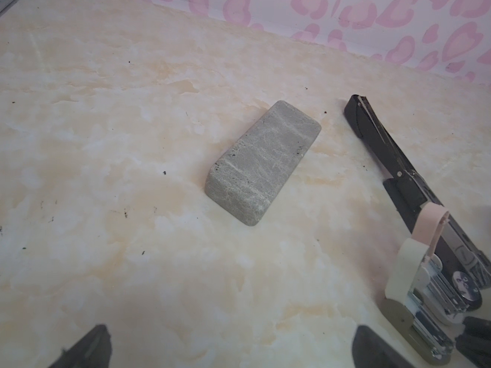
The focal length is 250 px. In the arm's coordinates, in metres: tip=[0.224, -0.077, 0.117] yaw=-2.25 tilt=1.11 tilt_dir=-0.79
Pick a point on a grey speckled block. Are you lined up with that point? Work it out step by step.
Grey speckled block: pixel (249, 175)
Where the gripper would land if lowered vertically: (192, 366)
Offset right in the picture ≈ 0.039 m
Offset up in the picture ≈ 0.144 m
Picture right, in the arm's axes = (cos(yaw), sin(yaw)) = (cos(-2.25), sin(-2.25)) = (-0.628, -0.778)
Picture up, in the arm's axes = (-sin(yaw), cos(yaw)) = (0.778, -0.628)
Move = offset right * picture right + offset up * picture up = 0.039 * (-0.628, -0.778) + 0.144 * (0.778, -0.628) = (0.088, -0.121) m
Goal = tip + move = (0.224, -0.077) + (0.088, -0.121) = (0.312, -0.198) m
Distance to move = sqrt(0.088^2 + (-0.121)^2) = 0.150 m
Lined up (within 0.02 m)? 0.150 >= 0.02, so no
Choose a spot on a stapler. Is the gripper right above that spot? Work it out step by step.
Stapler: pixel (470, 273)
Where the gripper would land if lowered vertically: (192, 366)
Offset right in the picture ≈ 0.271 m
Offset up in the picture ≈ 0.074 m
Picture right, in the arm's axes = (cos(yaw), sin(yaw)) = (cos(-2.25), sin(-2.25)) = (-0.628, -0.778)
Picture up, in the arm's axes = (-sin(yaw), cos(yaw)) = (0.778, -0.628)
Move = offset right * picture right + offset up * picture up = 0.271 * (-0.628, -0.778) + 0.074 * (0.778, -0.628) = (-0.113, -0.257) m
Goal = tip + move = (0.224, -0.077) + (-0.113, -0.257) = (0.111, -0.334) m
Distance to move = sqrt((-0.113)^2 + (-0.257)^2) = 0.281 m
Lined up (within 0.02 m)? 0.281 >= 0.02, so no
